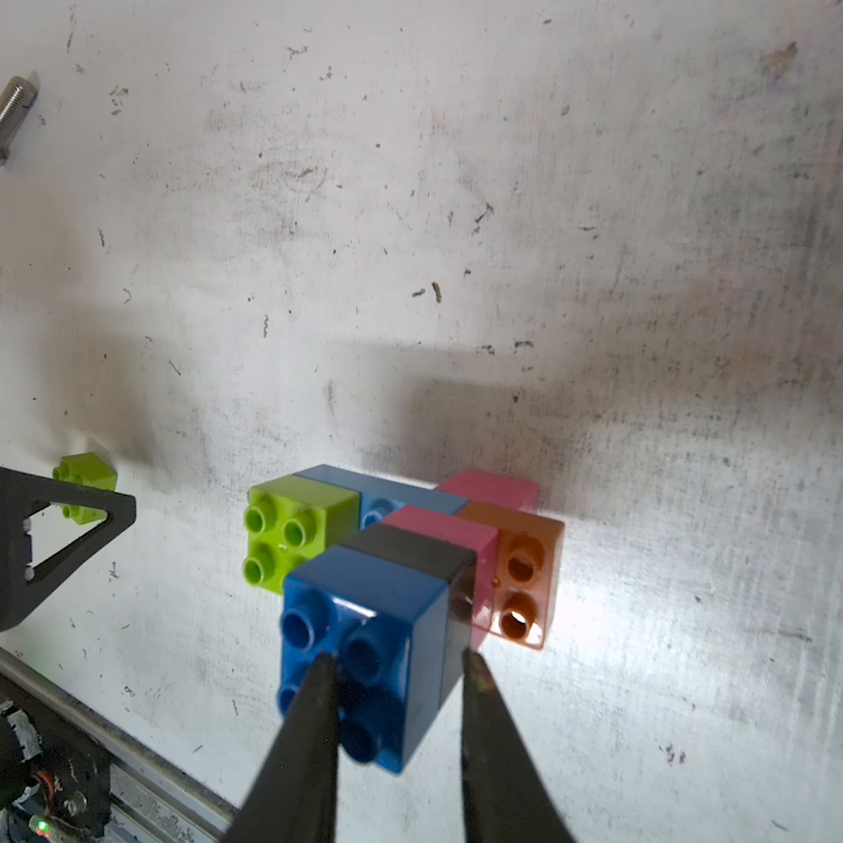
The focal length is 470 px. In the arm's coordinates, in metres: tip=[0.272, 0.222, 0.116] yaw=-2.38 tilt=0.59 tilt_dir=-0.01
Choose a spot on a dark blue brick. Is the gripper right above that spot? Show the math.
Dark blue brick: pixel (373, 603)
Where the gripper would land: (404, 685)
Gap right in the picture ≈ -0.006 m
Gap up in the picture ≈ 0.015 m
Picture right, in the arm's axes = (cos(yaw), sin(yaw)) = (cos(-2.38), sin(-2.38)) = (-0.724, -0.690)
Picture up, in the arm's axes = (-sin(yaw), cos(yaw)) = (0.690, -0.724)
Move = gap right × picture right + gap up × picture up = -0.006 × (-0.724, -0.690) + 0.015 × (0.690, -0.724) = (0.015, -0.007) m
Goal = tip + move = (0.272, 0.222) + (0.015, -0.007) = (0.287, 0.215) m
Length of the move = √(0.015² + (-0.007)²) = 0.017 m
Lined up (within 0.02 m)? 0.017 < 0.02, so yes
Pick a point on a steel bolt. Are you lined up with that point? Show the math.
Steel bolt: pixel (0, 121)
Where the gripper would land: (404, 685)
Gap right in the picture ≈ -0.358 m
Gap up in the picture ≈ 0.221 m
Picture right, in the arm's axes = (cos(yaw), sin(yaw)) = (cos(-2.38), sin(-2.38)) = (-0.724, -0.690)
Picture up, in the arm's axes = (-sin(yaw), cos(yaw)) = (0.690, -0.724)
Move = gap right × picture right + gap up × picture up = -0.358 × (-0.724, -0.690) + 0.221 × (0.690, -0.724) = (0.412, 0.087) m
Goal = tip + move = (0.272, 0.222) + (0.412, 0.087) = (0.684, 0.309) m
Length of the move = √(0.412² + 0.087²) = 0.421 m
Lined up (within 0.02 m)? 0.421 ≥ 0.02, so no
